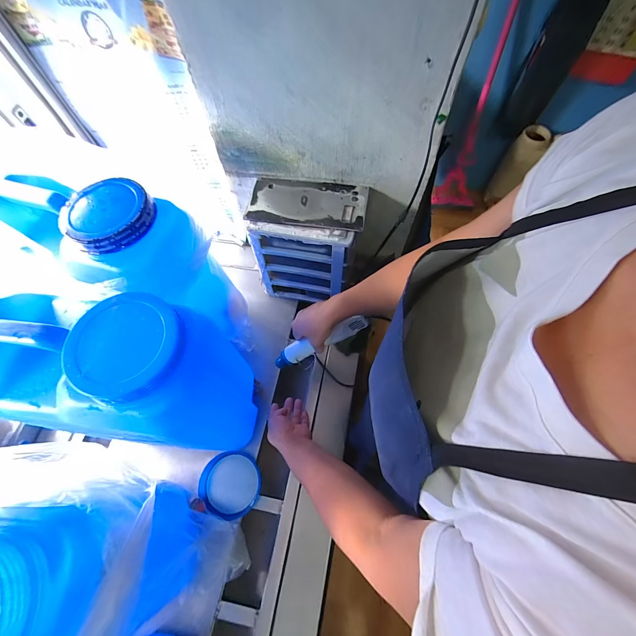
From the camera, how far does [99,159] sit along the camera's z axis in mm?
763

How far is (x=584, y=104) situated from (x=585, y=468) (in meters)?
1.953

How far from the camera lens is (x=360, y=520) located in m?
0.334

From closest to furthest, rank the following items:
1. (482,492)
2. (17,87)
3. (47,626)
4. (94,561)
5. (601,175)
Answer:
(482,492) → (601,175) → (47,626) → (94,561) → (17,87)

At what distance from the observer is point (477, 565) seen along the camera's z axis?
17.5cm

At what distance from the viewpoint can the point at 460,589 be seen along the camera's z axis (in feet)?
0.605

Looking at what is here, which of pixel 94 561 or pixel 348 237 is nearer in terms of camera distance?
pixel 94 561

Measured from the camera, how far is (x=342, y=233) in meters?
0.602

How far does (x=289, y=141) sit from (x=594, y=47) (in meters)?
1.473

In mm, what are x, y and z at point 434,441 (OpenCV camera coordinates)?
(84, 88, 221)

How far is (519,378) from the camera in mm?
188

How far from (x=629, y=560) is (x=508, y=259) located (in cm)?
19.5

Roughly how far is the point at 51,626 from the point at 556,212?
0.539 meters

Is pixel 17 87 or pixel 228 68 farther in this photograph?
pixel 17 87

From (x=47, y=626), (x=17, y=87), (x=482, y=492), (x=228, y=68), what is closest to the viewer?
(x=482, y=492)

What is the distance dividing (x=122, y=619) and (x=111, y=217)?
18.35 inches

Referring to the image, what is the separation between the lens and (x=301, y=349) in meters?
0.634

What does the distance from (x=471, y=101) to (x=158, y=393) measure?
5.552ft

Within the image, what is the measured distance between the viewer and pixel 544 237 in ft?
0.735

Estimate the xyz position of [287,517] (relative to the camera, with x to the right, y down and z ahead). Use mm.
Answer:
(-61, 403, 626)

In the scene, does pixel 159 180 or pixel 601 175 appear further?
pixel 159 180

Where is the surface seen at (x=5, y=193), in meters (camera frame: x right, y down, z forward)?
(-0.452, -0.181, 0.448)

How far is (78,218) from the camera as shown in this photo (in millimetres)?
421
